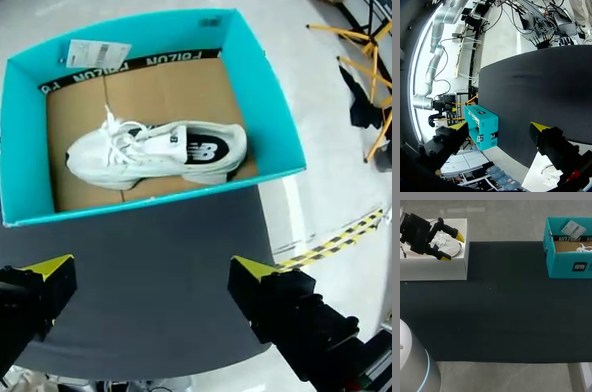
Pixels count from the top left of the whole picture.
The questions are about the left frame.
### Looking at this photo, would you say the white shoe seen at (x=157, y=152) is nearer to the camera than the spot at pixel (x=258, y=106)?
yes

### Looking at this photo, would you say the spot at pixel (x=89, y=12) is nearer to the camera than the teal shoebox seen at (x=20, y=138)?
no

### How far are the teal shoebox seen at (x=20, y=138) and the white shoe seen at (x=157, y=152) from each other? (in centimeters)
Looks like 22.9 cm.

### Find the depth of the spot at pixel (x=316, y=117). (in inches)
Depth: 51.6 in.

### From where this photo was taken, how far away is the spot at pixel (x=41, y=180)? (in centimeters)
The spot at pixel (x=41, y=180) sits about 30.6 cm away.

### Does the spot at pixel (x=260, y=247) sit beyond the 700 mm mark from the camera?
no

